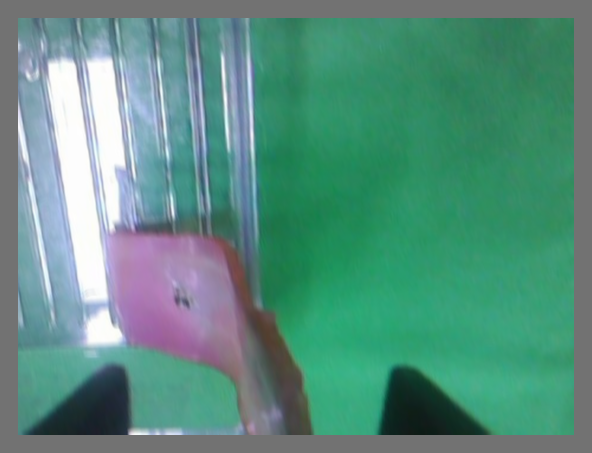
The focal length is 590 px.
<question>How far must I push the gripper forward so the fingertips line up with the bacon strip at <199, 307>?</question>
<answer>~0.065 m</answer>
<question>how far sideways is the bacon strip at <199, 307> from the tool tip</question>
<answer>0.017 m left</answer>
